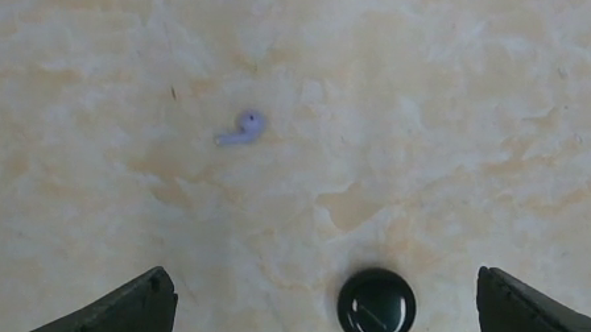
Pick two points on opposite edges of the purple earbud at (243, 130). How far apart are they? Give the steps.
Physical size ≈ 2.7 cm
Opposite edges: (230, 144), (260, 114)
Size in pixels = sqrt((260 - 230)^2 + (144 - 114)^2) = 42 px
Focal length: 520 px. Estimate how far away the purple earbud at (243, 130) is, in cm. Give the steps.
Distance = focal length * physical size / size in pixels = 520 * 2.7 / 42 = 33.4 cm
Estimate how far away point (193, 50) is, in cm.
33.7
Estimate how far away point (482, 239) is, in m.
0.340
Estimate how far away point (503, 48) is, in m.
0.354
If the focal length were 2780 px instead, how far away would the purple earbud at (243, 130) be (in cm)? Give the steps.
Distance = focal length * physical size / size in pixels = 2780 * 2.7 / 42 = 178.7 cm
